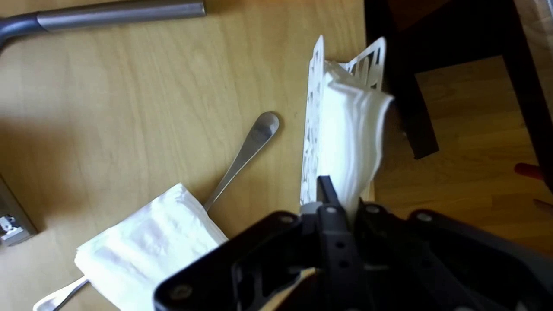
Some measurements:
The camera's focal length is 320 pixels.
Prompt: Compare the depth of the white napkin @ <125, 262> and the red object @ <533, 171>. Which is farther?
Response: the red object

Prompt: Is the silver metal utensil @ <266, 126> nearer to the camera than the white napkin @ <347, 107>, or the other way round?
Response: the white napkin

